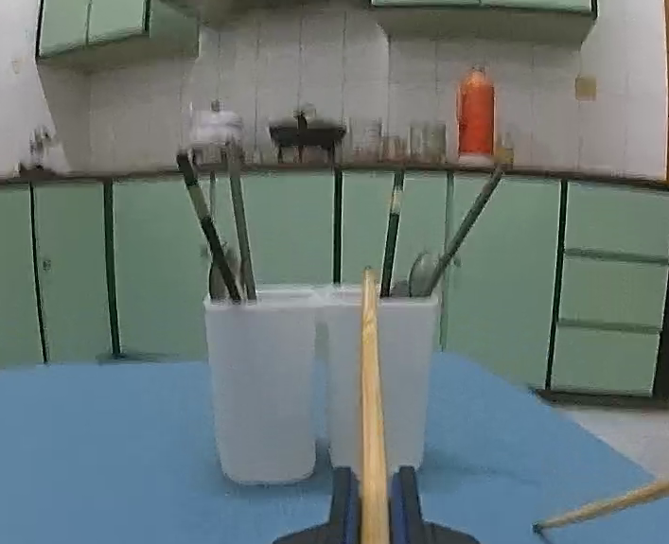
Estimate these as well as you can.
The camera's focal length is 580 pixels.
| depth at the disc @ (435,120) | Disc not found. |
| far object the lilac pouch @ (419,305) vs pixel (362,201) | Not in frame. |
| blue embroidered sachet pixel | No blue embroidered sachet visible. |
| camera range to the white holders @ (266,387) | 0.36 metres. |
